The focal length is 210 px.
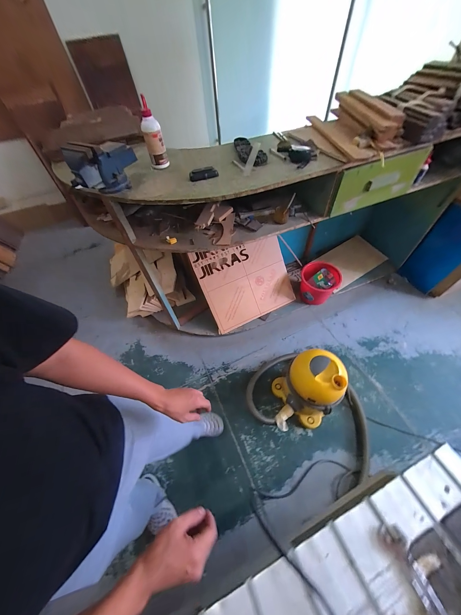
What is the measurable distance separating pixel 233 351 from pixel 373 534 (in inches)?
43.66

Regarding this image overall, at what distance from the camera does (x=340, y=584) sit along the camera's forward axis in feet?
1.36

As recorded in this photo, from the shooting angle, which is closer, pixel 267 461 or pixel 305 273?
pixel 267 461

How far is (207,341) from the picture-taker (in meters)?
1.56

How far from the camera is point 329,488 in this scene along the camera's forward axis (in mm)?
1043

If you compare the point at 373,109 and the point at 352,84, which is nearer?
the point at 373,109

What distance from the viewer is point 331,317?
5.309ft

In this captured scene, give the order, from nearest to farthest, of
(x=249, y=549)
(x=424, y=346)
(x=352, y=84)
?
(x=249, y=549) → (x=424, y=346) → (x=352, y=84)

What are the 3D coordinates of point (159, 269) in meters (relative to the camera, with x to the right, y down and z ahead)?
(-0.561, -0.300, 1.696)

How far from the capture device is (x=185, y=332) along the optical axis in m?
1.60

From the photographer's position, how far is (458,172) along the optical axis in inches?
45.74

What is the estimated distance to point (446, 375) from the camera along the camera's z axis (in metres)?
1.33

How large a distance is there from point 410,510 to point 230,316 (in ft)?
3.97

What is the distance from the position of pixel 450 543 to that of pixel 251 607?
0.41m

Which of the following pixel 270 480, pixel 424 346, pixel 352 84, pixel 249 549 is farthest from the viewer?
pixel 352 84

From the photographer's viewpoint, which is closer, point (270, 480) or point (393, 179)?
point (393, 179)

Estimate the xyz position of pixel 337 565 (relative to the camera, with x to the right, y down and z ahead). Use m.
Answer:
(0.216, 0.518, 0.432)

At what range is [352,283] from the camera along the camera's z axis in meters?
1.77

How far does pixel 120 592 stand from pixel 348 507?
0.47 metres

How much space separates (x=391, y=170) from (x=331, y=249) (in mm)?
1029

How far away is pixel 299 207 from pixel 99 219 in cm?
104.1

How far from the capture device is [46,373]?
0.37 metres

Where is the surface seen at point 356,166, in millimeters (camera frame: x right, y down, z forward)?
(495, -556, 847)
